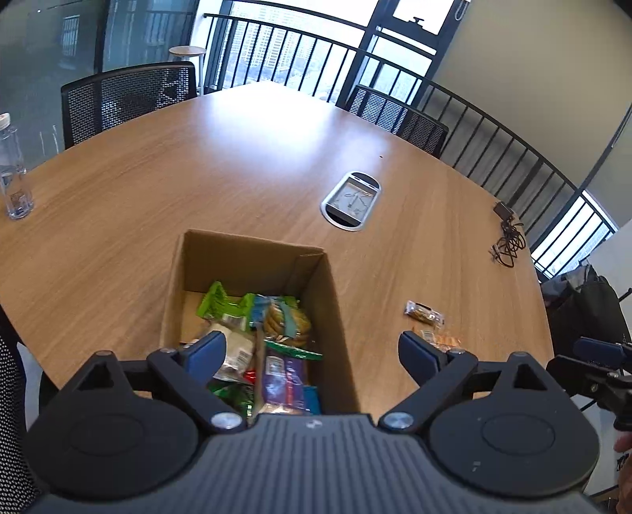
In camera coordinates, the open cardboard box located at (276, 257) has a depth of 12 inches.
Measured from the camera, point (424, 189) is 31 inches away.
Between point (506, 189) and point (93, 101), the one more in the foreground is point (93, 101).
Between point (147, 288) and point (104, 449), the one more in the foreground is point (104, 449).
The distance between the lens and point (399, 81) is 61 inches.
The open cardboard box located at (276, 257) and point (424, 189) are 24 inches apart.
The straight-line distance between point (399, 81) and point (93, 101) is 67 inches.
